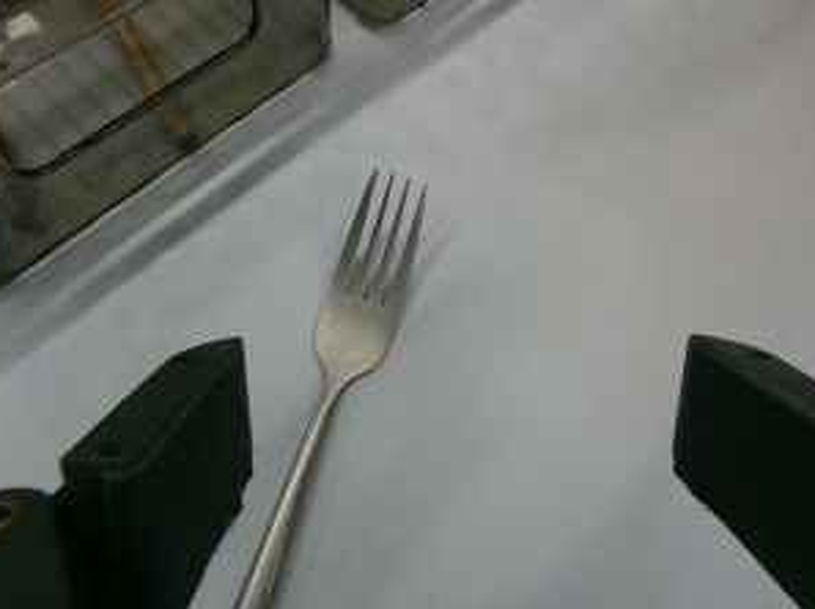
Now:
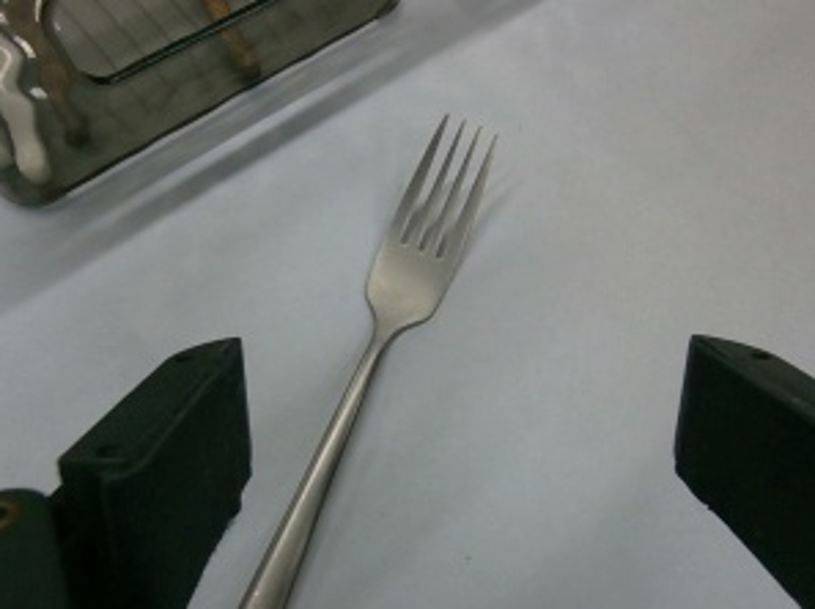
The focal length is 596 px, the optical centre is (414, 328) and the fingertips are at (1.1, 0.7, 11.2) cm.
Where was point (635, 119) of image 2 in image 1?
[570, 146]
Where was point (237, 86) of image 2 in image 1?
[177, 153]
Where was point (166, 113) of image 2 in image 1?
[108, 189]
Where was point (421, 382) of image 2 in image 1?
[373, 430]
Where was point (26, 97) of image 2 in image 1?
out of view
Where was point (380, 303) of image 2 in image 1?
[328, 356]
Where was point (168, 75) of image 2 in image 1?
[108, 150]
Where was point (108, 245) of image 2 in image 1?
[61, 323]
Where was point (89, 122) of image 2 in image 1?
[33, 207]
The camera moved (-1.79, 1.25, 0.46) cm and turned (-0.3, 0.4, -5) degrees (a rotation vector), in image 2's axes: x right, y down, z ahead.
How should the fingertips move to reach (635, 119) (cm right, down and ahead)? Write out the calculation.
In image 1: (570, 146)
Lens distortion: small
Corrected for the turn = (570, 146) rotated by (0.3, -0.4, 5) degrees = (581, 157)
Parallax in x = 581 − 635 = -54 px
Pixels from centre = 581 − 414 = 167 px
Depth = (focal length × move right − pixels from centre × move ahead) ÷ parallax = (596 × (-1.79) − 167 × 0.46) ÷ (-54) = (-1066.84 − 76.82) ÷ (-54) = -1143.66 ÷ (-54) = 21.2 cm
Right of the camera = (x − centre x) × depth ÷ focal length = (635 − 414) × 21.2 ÷ 596 = 7.9 cm
Down from the camera = (y − centre y) × depth ÷ focal length = (119 − 328) × 21.2 ÷ 596 = -7.4 cm
Offset = (right, down, depth) − fingertips = (7.9, -7.4, 21.2) − (1.1, 0.7, 11.2) = (6.8, -8.1, 10.0) cm
Between the fingers? no
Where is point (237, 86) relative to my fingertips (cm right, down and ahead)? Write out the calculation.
In image 1: (177, 153)
Lens distortion: small
Corrected for the turn = (177, 153) rotated by (0.3, -0.4, 5) degrees = (188, 129)
Parallax in x = 188 − 237 = -49 px
Pixels from centre = 188 − 414 = -226 px
Depth = (focal length × move right − pixels from centre × move ahead) ÷ parallax = (596 × (-1.79) − (-226) × 0.46) ÷ (-49) = (-1066.84 − (-103.96)) ÷ (-49) = -962.88 ÷ (-49) = 19.7 cm
Right of the camera = (x − centre x) × depth ÷ focal length = (237 − 414) × 19.7 ÷ 596 = -5.9 cm
Down from the camera = (y − centre y) × depth ÷ focal length = (86 − 328) × 19.7 ÷ 596 = -8.0 cm
Offset = (right, down, depth) − fingertips = (-5.9, -8.0, 19.7) − (1.1, 0.7, 11.2) = (-7.0, -8.7, 8.5) cm
Between the fingers? no
